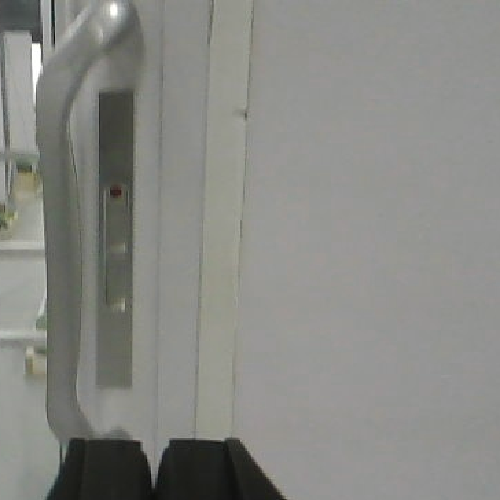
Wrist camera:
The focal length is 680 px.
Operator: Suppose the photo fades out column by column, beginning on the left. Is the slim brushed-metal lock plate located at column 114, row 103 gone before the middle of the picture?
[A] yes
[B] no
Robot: [A]
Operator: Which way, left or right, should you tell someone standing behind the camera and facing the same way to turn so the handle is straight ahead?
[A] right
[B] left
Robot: [B]
